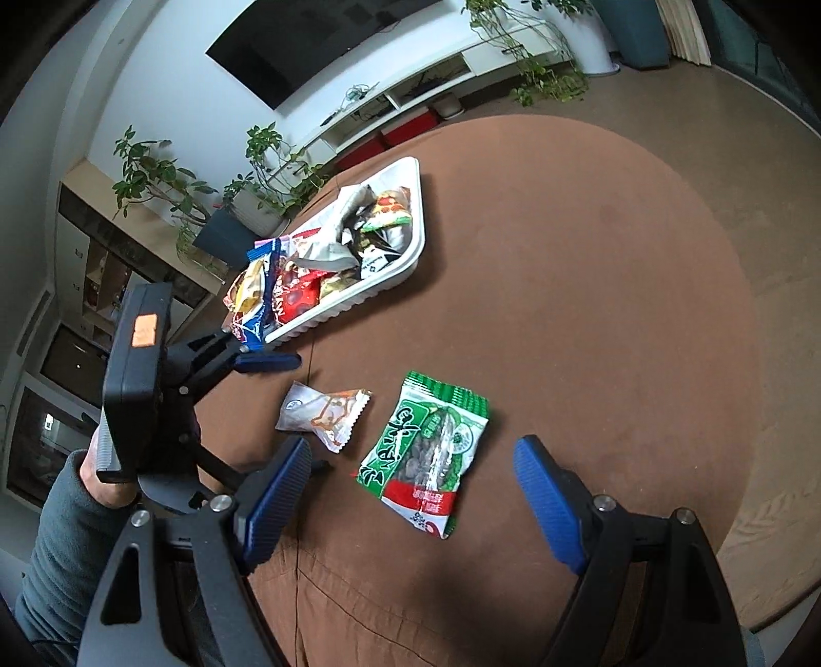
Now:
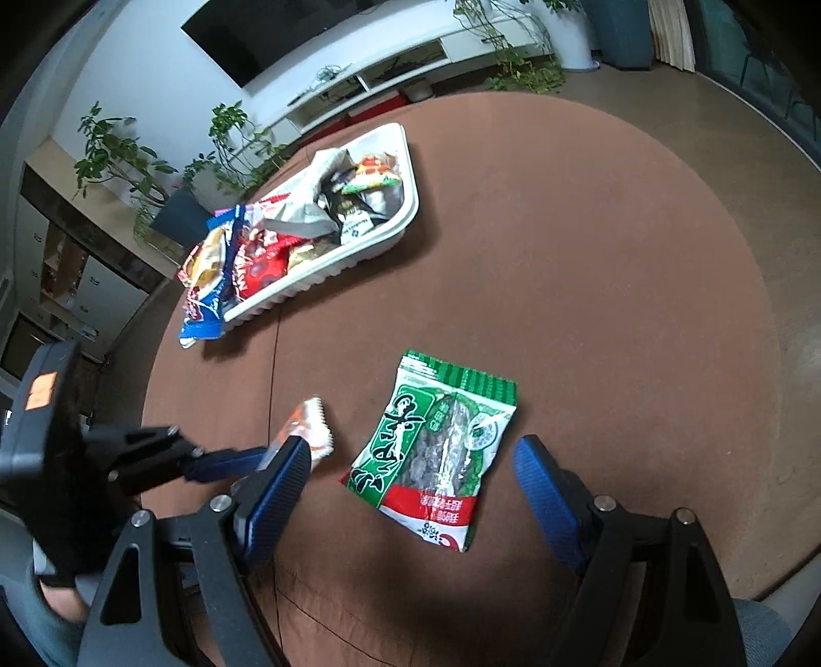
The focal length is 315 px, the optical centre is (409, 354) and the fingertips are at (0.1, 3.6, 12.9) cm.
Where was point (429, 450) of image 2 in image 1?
[422, 453]
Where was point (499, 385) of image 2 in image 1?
[476, 400]
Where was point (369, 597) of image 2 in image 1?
[371, 576]
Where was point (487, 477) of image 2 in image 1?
[466, 476]
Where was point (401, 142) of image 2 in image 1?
[414, 177]
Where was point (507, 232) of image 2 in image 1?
[505, 260]
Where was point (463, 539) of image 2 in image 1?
[443, 527]
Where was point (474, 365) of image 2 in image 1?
[464, 383]
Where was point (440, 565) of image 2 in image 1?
[426, 549]
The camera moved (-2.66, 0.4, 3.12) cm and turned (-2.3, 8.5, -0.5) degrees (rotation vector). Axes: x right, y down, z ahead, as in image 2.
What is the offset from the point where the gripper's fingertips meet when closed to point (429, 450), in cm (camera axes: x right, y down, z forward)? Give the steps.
Match in image 1: (422, 453)
Lens distortion: small
Without the rotation = (422, 453) rotated by (2.3, -8.5, 0.5) degrees = (374, 440)
Disparity in x = 374 - 429 = -55 px
Pixels from centre = 374 - 409 = -35 px
Depth = (focal length * move right - pixels from centre * move ahead) / disparity = (315 * (-2.66) - (-35) * 3.12) / (-55) = (-837.9 - (-109.2)) / (-55) = -728.7 / (-55) = 13.2 cm
Right of the camera ≈ 0.8 cm
Down from the camera ≈ 4.2 cm
Offset = (right, down, depth) - fingertips = (0.8, 4.2, 13.2) - (0.1, 3.6, 12.9) = (0.7, 0.6, 0.3) cm
Would closing now pinch that exact spot? yes
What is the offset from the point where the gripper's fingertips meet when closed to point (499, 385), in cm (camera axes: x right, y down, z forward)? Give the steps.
Match in image 1: (476, 400)
Lens distortion: small
Without the rotation = (476, 400) rotated by (2.3, -8.5, 0.5) degrees = (428, 387)
Disparity in x = 428 - 499 = -71 px
Pixels from centre = 428 - 409 = 19 px
Depth = (focal length * move right - pixels from centre * move ahead) / disparity = (315 * (-2.66) - 19 * 3.12) / (-71) = (-837.9 - 59.28) / (-71) = -897.18 / (-71) = 12.6 cm
Right of the camera = (x - centre x) * depth / focal length = (499 - 409) * 12.6 / 315 = 3.6 cm
Down from the camera = (y - centre y) * depth / focal length = (385 - 354) * 12.6 / 315 = 1.2 cm
Offset = (right, down, depth) - fingertips = (3.6, 1.2, 12.6) - (0.1, 3.6, 12.9) = (3.5, -2.4, -0.3) cm
Would closing now pinch that exact spot? no
